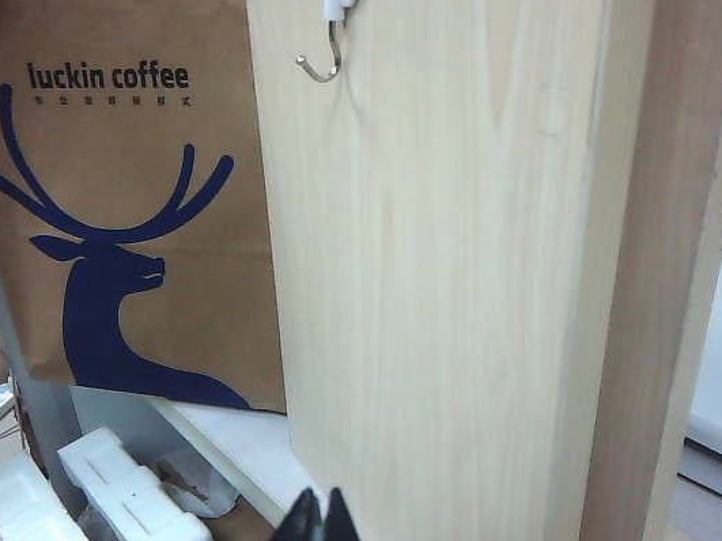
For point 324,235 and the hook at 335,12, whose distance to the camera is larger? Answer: Point 324,235
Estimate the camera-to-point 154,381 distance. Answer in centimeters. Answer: Approximately 43 centimeters
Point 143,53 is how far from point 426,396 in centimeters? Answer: Approximately 24 centimeters
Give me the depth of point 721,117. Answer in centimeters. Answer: Approximately 18 centimeters
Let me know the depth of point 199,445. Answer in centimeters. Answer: Approximately 41 centimeters
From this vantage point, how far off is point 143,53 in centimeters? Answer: Approximately 34 centimeters
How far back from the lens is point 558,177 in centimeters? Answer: Approximately 15 centimeters
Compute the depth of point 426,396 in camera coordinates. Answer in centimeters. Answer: Approximately 23 centimeters
